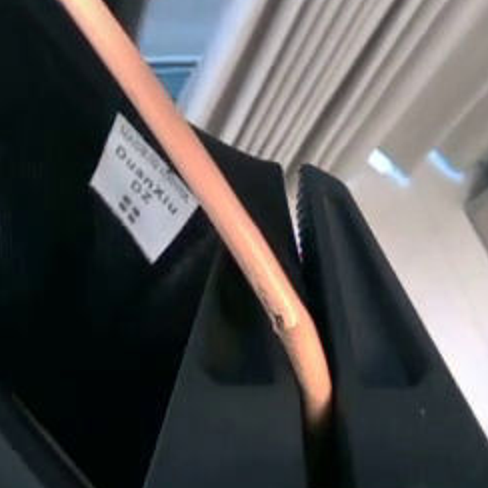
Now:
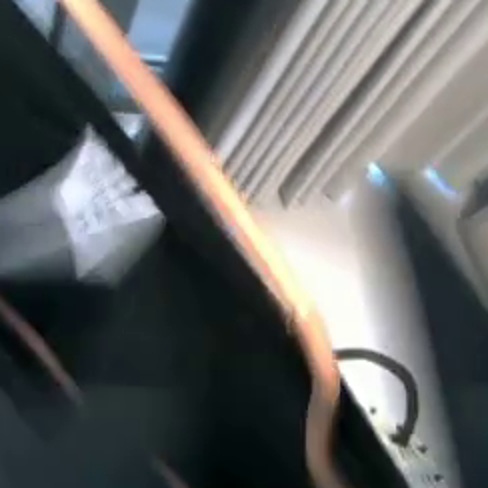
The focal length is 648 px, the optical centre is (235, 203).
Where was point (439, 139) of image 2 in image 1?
[435, 122]
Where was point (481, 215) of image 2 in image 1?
[482, 197]
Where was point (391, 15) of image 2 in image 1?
[372, 1]
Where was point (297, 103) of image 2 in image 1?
[286, 93]
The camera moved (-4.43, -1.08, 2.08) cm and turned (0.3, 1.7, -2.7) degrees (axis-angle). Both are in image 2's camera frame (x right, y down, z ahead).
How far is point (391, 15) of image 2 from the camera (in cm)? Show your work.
Match in image 1: (372, 1)
Lens distortion: small
Corrected for the turn = (372, 1) rotated by (-0.3, -1.7, 2.7) degrees = (361, 12)
Parallax in x = 361 - 391 = -30 px
Pixels from centre = 361 - 235 = 126 px
Depth = (focal length · move right - pixels from centre · move ahead) / parallax = (648 · (-4.43) - 126 · 2.08) / (-30) = (-2870.64 - 262.08) / (-30) = -3132.72 / (-30) = 104.4 cm
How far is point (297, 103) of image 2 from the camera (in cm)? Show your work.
Match in image 1: (286, 93)
Lens distortion: small
Corrected for the turn = (286, 93) rotated by (-0.3, -1.7, 2.7) degrees = (272, 99)
Parallax in x = 272 - 297 = -25 px
Pixels from centre = 272 - 235 = 37 px
Depth = (focal length · move right - pixels from centre · move ahead) / parallax = (648 · (-4.43) - 37 · 2.08) / (-25) = (-2870.64 - 76.96) / (-25) = -2947.6 / (-25) = 117.9 cm
